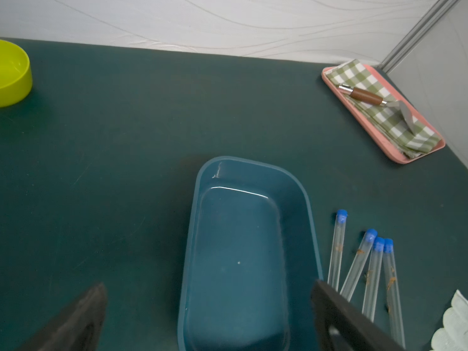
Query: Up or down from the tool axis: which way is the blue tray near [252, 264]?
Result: Down
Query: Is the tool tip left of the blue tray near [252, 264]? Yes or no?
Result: Yes
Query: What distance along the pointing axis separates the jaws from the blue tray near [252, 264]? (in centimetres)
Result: 15.3 centimetres
